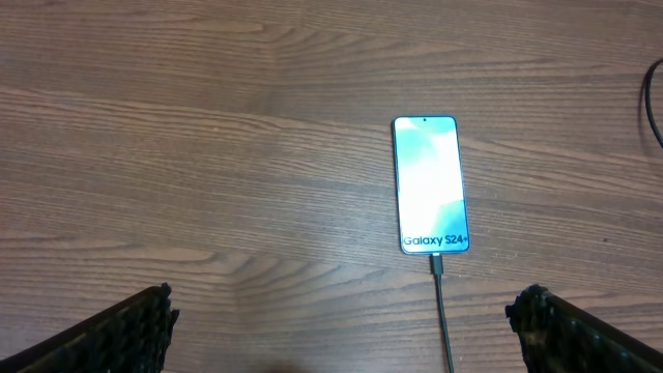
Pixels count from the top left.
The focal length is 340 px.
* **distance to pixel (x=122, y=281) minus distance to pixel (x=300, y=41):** -6.8 cm
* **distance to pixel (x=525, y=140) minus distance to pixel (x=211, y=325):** 5.7 cm
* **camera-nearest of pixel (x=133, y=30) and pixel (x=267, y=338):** Pixel (x=267, y=338)
